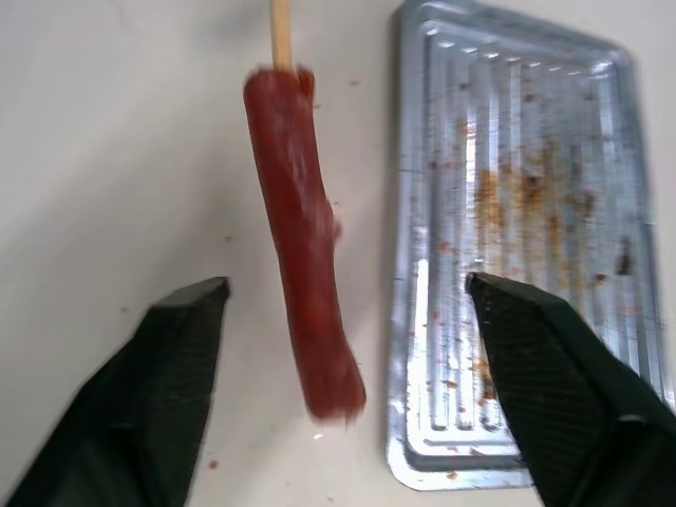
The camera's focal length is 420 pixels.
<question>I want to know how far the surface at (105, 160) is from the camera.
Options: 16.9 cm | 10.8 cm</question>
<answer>16.9 cm</answer>
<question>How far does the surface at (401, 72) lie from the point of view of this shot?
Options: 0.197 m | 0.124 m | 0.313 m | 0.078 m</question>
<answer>0.197 m</answer>
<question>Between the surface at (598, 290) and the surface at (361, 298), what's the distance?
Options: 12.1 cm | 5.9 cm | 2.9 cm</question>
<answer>12.1 cm</answer>
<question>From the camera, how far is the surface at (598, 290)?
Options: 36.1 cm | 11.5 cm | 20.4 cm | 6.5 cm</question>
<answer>20.4 cm</answer>
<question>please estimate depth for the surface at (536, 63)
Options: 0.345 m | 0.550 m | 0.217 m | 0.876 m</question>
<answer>0.217 m</answer>
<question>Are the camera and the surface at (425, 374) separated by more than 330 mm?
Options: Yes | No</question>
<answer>No</answer>
